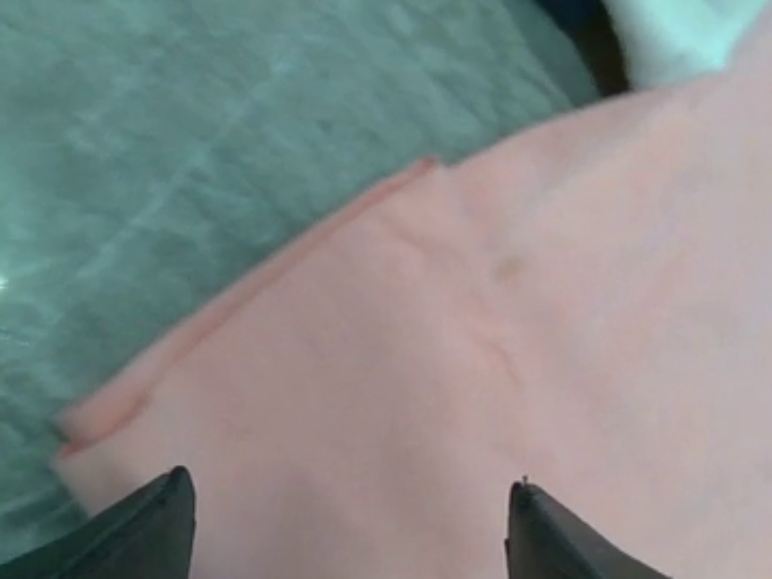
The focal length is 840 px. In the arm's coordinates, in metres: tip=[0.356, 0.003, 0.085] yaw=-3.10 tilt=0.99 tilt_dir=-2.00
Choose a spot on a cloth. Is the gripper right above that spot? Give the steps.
Cloth: at (644, 308)
Spot straight below the gripper: (199, 460)
Offset right in the picture ≈ 0.158 m
Offset up in the picture ≈ 0.044 m
Picture right, in the arm's axes = (cos(yaw), sin(yaw)) = (cos(-3.10), sin(-3.10)) = (-0.999, -0.042)
Picture up, in the arm's axes = (-sin(yaw), cos(yaw)) = (0.042, -0.999)
Move = offset right * picture right + offset up * picture up = 0.158 * (-0.999, -0.042) + 0.044 * (0.042, -0.999) = (-0.156, -0.051) m
New position = tip + move = (0.356, 0.003) + (-0.156, -0.051) = (0.200, -0.048) m
Distance to move = sqrt((-0.156)^2 + (-0.051)^2) = 0.164 m
Lined up (within 0.02 m)? 0.164 >= 0.02, so no
